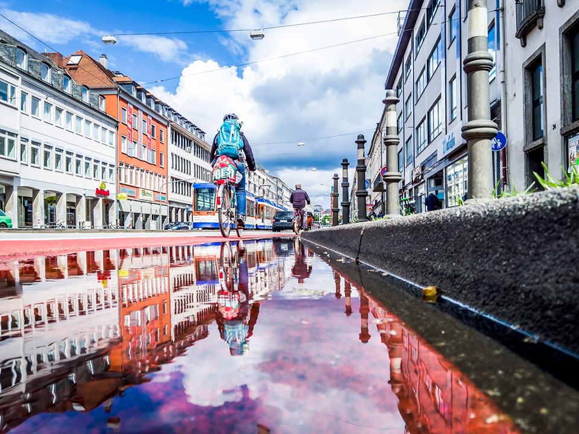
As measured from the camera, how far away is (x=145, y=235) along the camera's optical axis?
1631cm

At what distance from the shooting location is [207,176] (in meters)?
75.4

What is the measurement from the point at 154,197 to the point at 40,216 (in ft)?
70.2

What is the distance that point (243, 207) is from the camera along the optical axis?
35.2ft

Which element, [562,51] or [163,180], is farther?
[163,180]

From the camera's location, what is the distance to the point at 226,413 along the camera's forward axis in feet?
3.09

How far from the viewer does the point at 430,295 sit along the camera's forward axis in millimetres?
2408

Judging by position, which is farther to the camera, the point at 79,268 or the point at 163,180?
the point at 163,180

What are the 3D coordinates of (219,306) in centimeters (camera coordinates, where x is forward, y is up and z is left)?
(221, -42, 33)

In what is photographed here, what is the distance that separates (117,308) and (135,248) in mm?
5725

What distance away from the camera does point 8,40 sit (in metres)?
32.9

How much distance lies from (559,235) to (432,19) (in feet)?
86.0

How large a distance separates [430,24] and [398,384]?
27175mm

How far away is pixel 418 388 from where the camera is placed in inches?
43.6

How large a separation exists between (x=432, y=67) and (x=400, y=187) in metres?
15.8

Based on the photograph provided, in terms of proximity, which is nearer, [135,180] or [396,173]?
[396,173]

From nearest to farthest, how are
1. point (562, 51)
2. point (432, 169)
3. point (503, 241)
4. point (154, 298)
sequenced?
point (503, 241)
point (154, 298)
point (562, 51)
point (432, 169)

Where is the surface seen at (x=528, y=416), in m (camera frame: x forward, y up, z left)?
(0.90, -0.38, -0.46)

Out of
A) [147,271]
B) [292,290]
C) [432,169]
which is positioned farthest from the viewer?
[432,169]

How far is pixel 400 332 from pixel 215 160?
28.3 feet

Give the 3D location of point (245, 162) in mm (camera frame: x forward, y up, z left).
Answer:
(10617, 1229, 990)

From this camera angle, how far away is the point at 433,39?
24.2 metres

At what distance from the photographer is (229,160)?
388 inches
